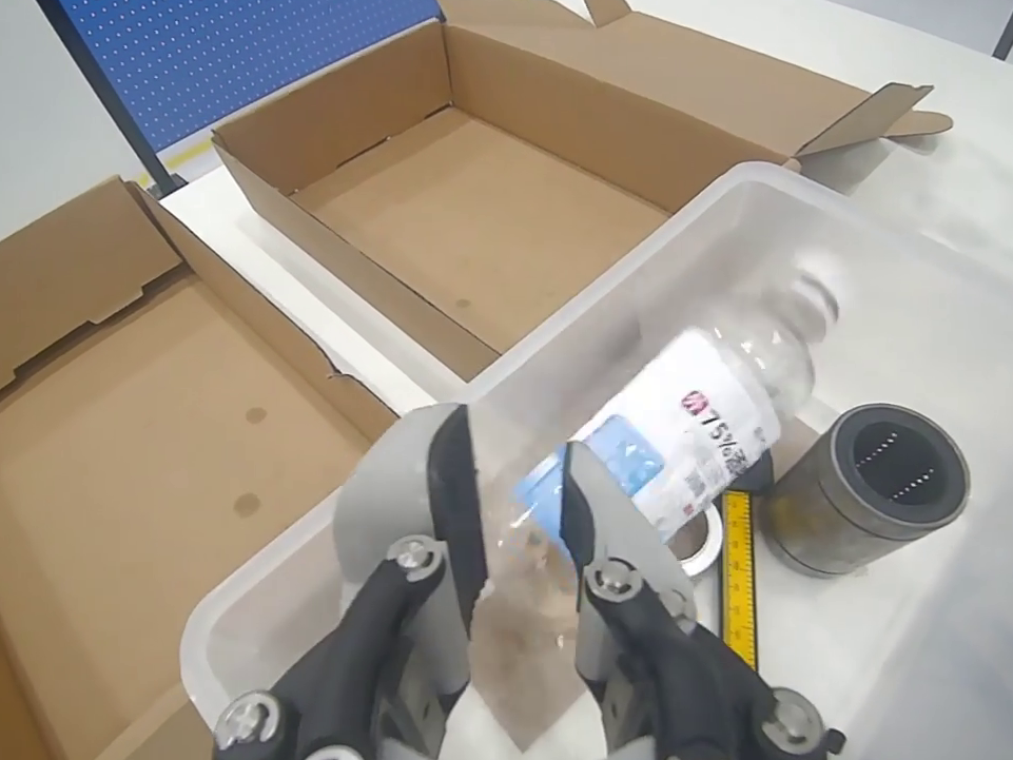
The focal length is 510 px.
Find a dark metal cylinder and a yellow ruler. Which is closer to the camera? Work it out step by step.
Dark metal cylinder: at (868, 502), depth ≈ 17.1 cm
Yellow ruler: at (739, 573), depth ≈ 22.7 cm
Comparison: 17.1 < 22.7
Closer to the camera: dark metal cylinder
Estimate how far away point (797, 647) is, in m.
0.213
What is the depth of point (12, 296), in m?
0.295
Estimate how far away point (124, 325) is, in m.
0.337
